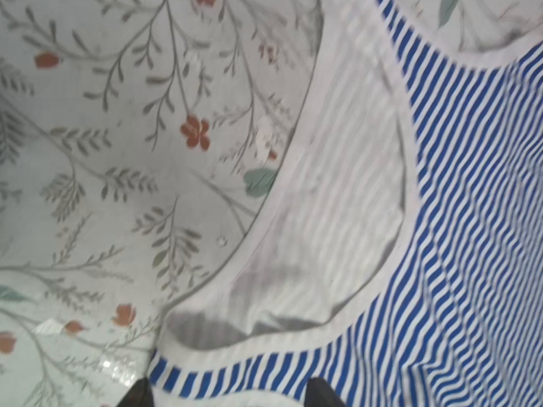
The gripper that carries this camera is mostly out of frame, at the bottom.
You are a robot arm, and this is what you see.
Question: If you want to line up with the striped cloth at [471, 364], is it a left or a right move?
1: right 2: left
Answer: 1

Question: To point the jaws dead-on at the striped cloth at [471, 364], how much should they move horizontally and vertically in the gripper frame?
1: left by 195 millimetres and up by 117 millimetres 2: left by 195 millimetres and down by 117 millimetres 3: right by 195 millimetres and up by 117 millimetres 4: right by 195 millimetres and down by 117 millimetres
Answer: 4

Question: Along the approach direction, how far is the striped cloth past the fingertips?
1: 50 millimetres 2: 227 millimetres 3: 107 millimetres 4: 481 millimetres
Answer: 3

